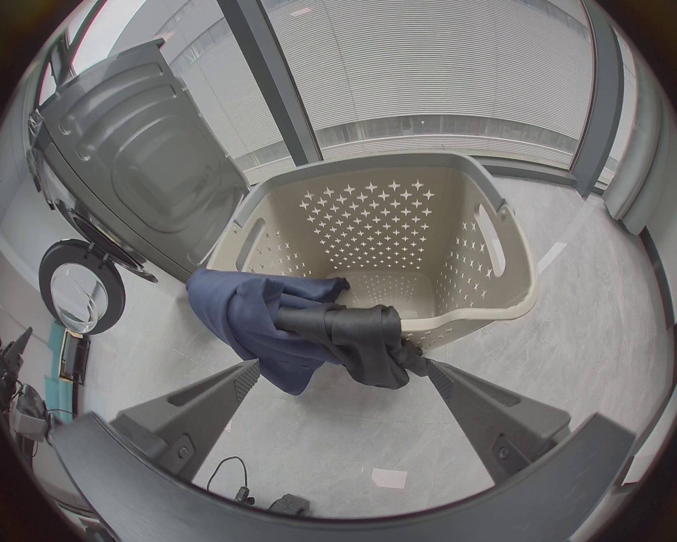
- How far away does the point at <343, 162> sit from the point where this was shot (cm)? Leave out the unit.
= 28.1
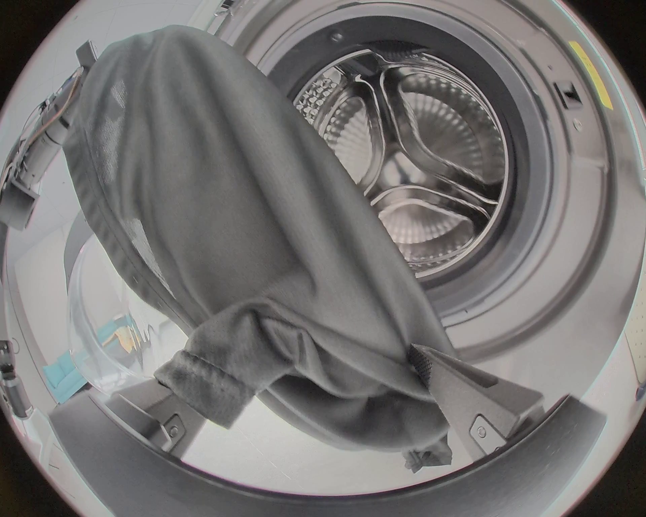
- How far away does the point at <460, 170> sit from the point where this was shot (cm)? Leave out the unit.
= 28.3
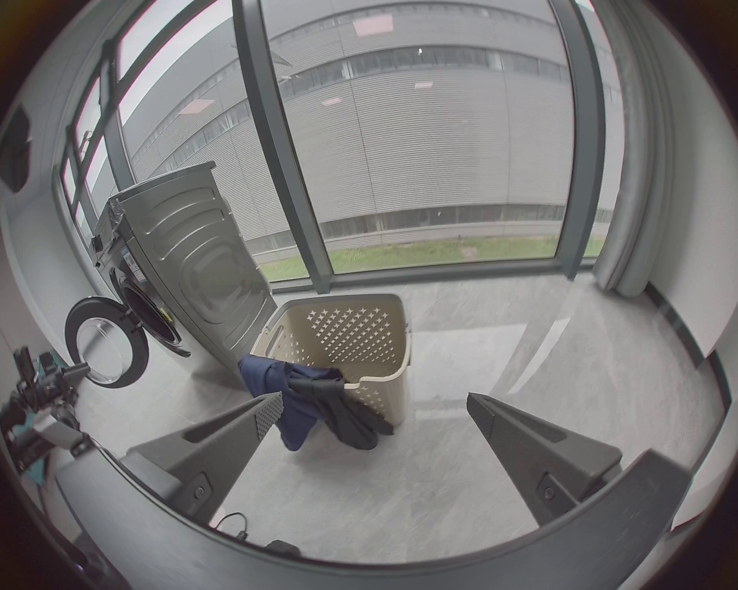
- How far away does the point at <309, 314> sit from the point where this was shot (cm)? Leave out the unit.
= 61.5
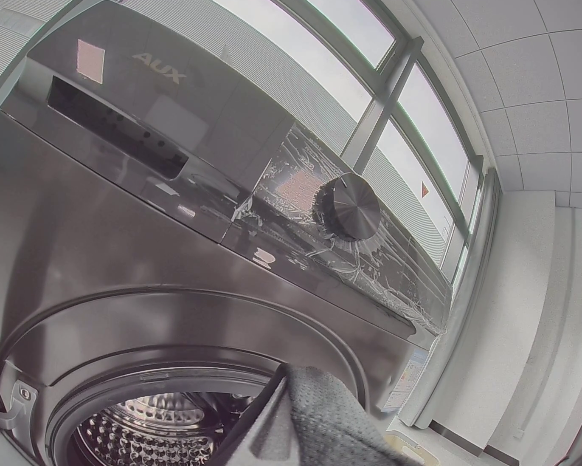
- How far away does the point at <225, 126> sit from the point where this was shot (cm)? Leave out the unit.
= 14.5
